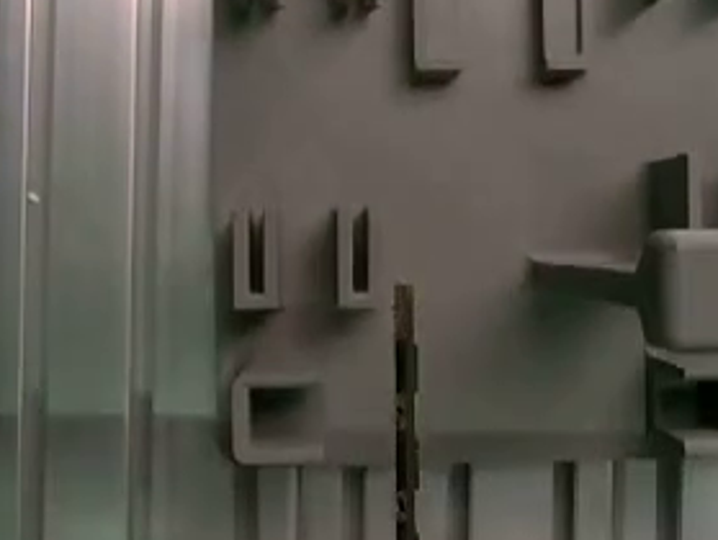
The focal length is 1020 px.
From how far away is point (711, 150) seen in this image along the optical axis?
0.38 metres

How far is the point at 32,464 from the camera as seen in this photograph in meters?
0.38

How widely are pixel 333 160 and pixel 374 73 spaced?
0.117 feet

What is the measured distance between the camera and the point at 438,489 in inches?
15.09

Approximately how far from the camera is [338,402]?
1.232 ft

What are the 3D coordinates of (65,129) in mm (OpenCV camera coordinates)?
(-109, -52, 375)

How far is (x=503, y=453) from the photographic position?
1.246 ft

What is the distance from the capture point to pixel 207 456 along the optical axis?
1.246 feet

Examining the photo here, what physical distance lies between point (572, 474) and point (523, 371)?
4.6 centimetres

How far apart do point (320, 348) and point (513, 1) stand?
14.6cm

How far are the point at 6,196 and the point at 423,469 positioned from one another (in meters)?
0.18

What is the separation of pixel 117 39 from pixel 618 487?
9.91 inches

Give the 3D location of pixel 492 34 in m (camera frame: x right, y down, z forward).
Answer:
(0.049, -0.087, 0.375)

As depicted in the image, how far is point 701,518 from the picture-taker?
38.9 centimetres

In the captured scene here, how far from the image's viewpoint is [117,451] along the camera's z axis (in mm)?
379

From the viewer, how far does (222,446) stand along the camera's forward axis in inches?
14.96

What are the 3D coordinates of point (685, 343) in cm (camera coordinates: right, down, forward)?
(7.6, 1.7, 24.0)

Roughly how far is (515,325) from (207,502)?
0.432 feet
